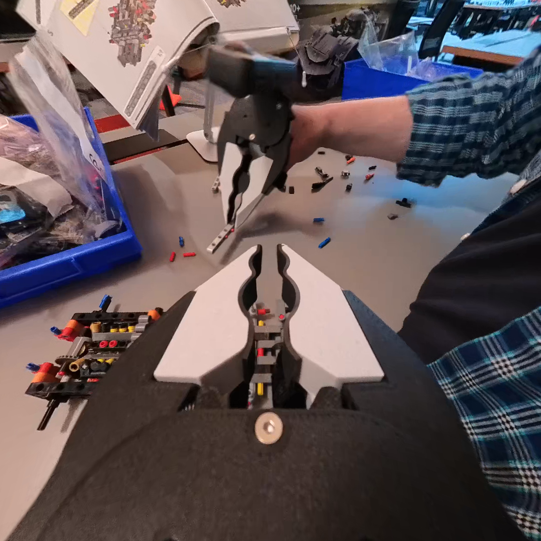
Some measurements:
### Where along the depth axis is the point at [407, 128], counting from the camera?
0.301 m

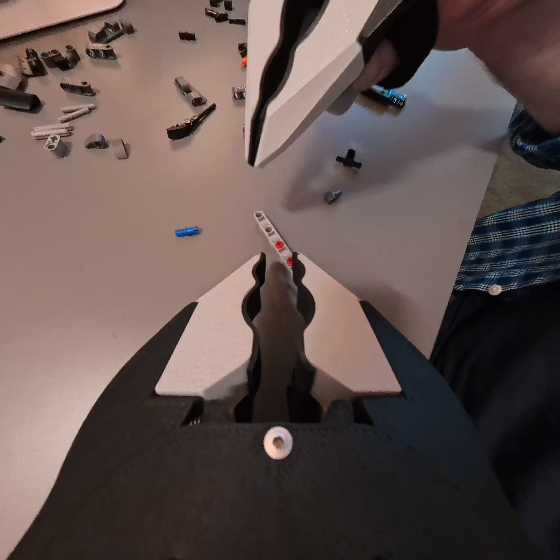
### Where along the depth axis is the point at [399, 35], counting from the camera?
0.100 m

